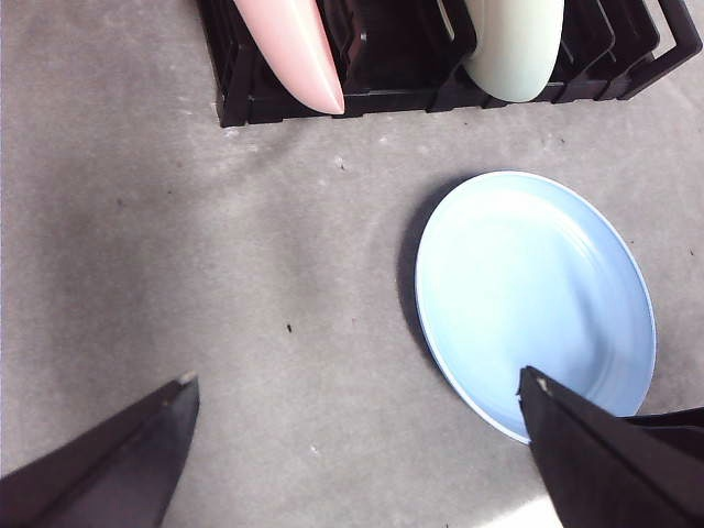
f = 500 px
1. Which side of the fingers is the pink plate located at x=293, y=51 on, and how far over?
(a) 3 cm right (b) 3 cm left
b
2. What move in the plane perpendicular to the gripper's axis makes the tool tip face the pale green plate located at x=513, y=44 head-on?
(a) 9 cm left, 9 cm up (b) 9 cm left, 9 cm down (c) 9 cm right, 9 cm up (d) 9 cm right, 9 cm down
c
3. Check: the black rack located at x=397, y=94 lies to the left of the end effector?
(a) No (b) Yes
a
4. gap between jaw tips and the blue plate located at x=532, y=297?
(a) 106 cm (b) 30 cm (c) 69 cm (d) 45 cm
b
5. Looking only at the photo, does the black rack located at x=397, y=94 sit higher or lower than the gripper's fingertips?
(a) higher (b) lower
a
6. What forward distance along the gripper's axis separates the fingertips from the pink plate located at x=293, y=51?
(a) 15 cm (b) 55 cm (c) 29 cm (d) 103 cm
a
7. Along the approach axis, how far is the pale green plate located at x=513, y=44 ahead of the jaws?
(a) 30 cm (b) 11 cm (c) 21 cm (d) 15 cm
c
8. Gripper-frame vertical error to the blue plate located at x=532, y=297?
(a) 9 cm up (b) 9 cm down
b
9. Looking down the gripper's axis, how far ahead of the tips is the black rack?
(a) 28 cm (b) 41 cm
a
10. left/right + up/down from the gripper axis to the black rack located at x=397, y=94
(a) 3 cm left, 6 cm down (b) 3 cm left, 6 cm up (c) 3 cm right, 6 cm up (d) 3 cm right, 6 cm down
c
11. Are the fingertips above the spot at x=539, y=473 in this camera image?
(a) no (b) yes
b
